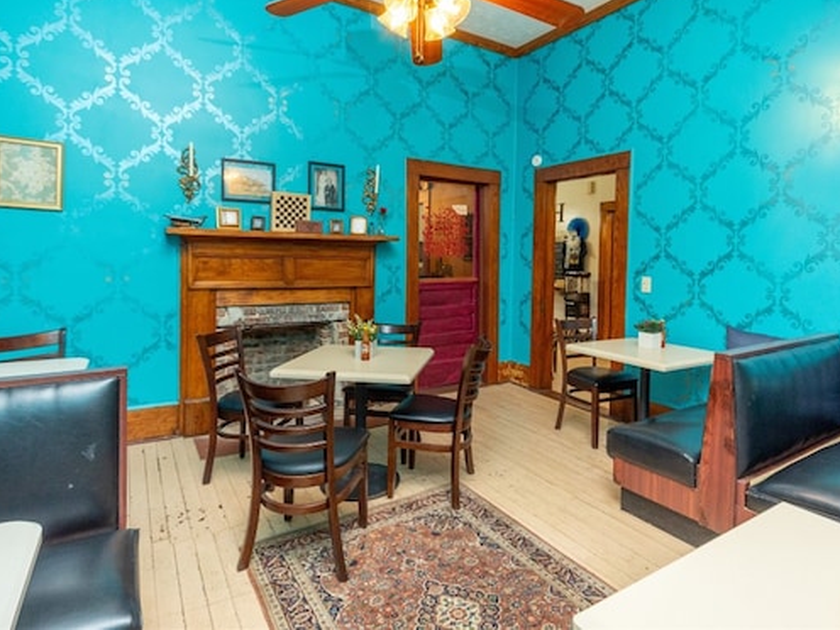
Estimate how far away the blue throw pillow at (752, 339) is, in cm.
324.2
